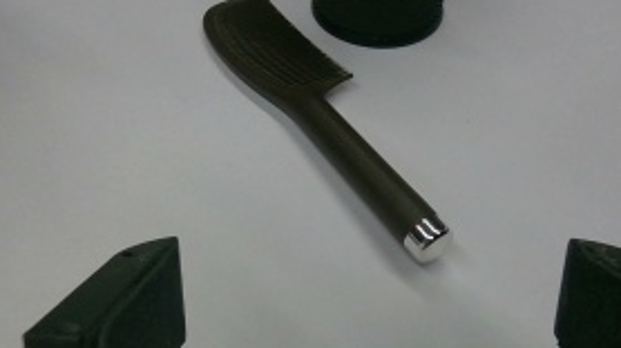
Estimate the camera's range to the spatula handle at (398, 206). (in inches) 7.8 in
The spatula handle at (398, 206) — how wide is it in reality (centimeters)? 1.7 cm
